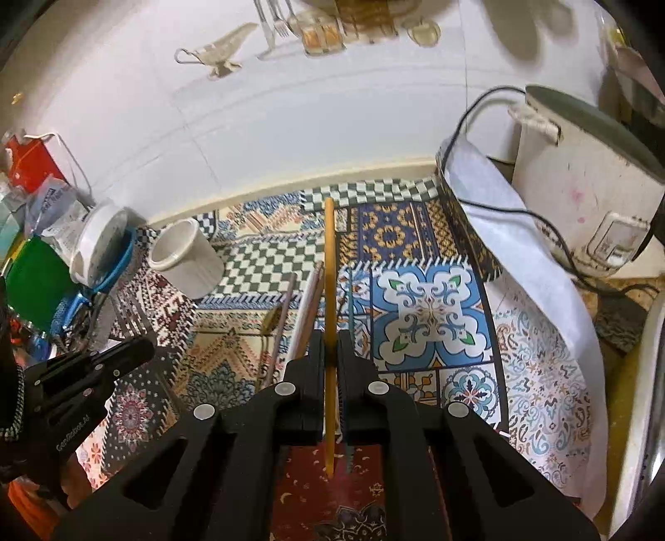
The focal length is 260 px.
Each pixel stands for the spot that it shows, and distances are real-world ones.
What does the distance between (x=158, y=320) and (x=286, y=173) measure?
1.079 ft

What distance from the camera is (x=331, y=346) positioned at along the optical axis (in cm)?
11.2

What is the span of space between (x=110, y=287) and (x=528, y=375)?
0.688 metres

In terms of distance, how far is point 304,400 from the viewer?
74 mm

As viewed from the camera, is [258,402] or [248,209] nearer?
[258,402]

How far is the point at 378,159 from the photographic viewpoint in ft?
1.258

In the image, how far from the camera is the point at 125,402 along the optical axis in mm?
270

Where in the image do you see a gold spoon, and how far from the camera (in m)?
[272, 318], 0.309 m

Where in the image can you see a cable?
(553, 227)

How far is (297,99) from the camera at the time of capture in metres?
0.307

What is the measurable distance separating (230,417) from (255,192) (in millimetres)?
423

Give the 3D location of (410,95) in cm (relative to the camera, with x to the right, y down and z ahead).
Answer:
(12.2, -25.8, 28.9)

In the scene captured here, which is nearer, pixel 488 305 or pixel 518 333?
pixel 518 333

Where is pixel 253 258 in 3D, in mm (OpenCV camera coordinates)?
(-110, -25, 380)

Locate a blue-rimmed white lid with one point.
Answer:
(100,246)

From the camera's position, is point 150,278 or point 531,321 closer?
point 531,321

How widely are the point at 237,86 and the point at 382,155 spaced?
0.828 ft

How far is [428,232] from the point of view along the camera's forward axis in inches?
13.21

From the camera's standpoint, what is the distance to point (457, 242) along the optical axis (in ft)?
1.025

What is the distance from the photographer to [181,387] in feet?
0.897

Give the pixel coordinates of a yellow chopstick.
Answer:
[329,266]
